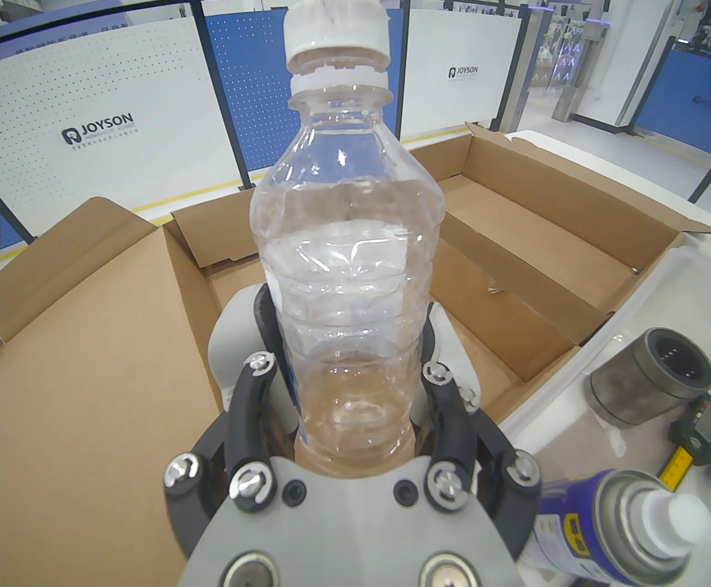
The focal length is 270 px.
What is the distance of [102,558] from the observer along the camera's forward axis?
11.9cm

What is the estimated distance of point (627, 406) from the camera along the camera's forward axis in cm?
17.9

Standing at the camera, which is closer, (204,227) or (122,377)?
(122,377)

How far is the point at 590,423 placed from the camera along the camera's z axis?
201mm

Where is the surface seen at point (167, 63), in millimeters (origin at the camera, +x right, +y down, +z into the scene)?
(-1071, -1415, 1431)

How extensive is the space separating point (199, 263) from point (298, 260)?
0.26 meters

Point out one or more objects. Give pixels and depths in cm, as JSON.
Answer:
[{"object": "white cap", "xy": [338, 33], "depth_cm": 7.1}]

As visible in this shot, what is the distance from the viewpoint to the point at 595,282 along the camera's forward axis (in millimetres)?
302

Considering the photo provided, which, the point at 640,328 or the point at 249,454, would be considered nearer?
the point at 249,454

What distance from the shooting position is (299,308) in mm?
90

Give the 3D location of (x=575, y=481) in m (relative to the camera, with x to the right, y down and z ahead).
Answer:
(0.110, 0.085, 0.120)

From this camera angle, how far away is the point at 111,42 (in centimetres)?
125.0

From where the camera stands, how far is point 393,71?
2.07m

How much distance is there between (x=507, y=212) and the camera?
394 mm

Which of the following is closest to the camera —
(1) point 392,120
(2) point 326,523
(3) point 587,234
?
(2) point 326,523

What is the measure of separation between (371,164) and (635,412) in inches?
9.98

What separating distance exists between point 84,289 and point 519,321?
0.39 meters

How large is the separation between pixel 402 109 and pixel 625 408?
2.85 meters
